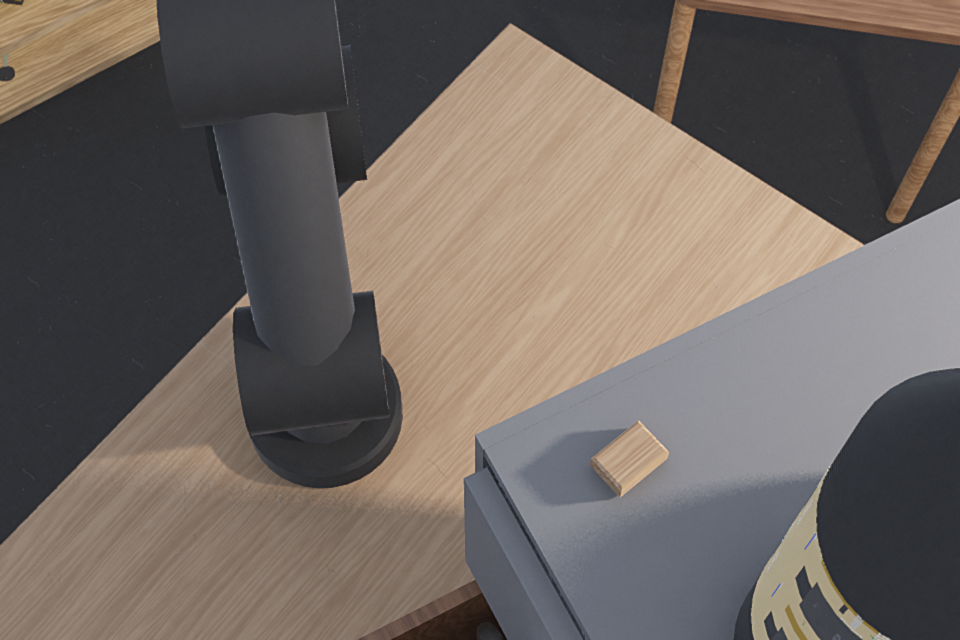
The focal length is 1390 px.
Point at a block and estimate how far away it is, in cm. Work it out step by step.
Pixel: (629, 458)
Endpoints: (603, 479), (654, 437)
Apparent span = sqrt((654 - 603)^2 + (479 - 437)^2) = 66 px
Actual span ≈ 2.8 cm
Distance from the camera = focal length * actual span / apparent span = 1390 * 2.8 / 66 = 59.0 cm
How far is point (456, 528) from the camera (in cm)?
114.0
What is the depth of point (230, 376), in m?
1.200
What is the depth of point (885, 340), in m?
0.615
